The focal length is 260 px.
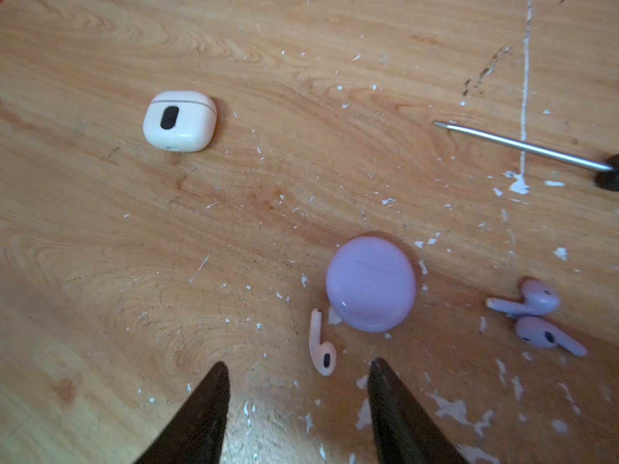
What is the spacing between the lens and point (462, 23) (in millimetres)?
216

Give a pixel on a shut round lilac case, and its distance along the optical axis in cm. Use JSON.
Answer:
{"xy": [371, 283], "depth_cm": 14.4}

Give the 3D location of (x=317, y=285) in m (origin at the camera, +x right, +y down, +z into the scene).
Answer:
(0.004, 0.031, 0.165)

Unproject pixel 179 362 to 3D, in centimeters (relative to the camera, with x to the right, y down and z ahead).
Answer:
(-8.0, 7.5, 15.9)

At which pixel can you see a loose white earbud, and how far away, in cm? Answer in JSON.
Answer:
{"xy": [324, 348], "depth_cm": 14.6}

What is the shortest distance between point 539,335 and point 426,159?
113 millimetres

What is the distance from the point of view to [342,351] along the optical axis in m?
0.154

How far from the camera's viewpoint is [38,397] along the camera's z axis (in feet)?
0.525

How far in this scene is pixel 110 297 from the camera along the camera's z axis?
175 mm

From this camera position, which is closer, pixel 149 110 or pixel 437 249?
pixel 437 249

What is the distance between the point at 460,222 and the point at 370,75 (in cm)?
12.8

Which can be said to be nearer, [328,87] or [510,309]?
[510,309]

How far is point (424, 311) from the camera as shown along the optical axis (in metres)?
0.156

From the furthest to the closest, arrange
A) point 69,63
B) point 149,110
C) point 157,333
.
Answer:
point 69,63, point 149,110, point 157,333

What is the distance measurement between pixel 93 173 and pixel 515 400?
1.039 feet

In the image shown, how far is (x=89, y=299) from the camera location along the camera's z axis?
0.175 m

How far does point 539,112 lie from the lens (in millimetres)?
187

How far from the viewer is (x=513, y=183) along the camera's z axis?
0.174 meters

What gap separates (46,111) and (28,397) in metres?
0.226

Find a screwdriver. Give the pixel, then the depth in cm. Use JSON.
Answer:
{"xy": [581, 161], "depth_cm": 17.0}
